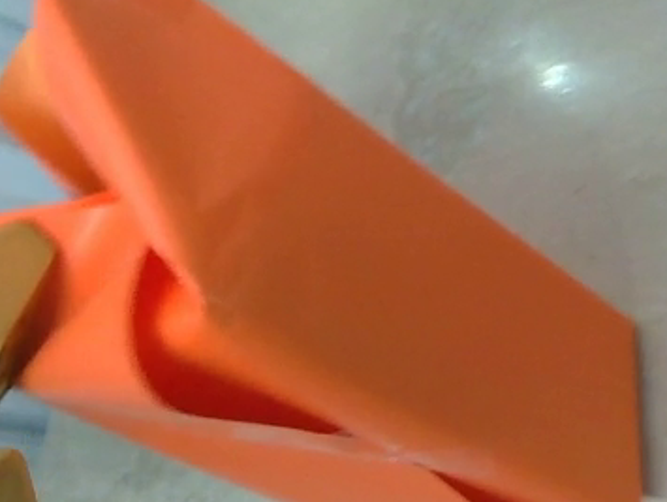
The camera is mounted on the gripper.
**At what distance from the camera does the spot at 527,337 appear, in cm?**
~20.9 centimetres.

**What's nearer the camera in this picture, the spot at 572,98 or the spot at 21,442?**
The spot at 572,98.

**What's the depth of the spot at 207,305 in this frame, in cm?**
~15.3 centimetres.

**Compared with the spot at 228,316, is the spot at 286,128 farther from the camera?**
Yep.

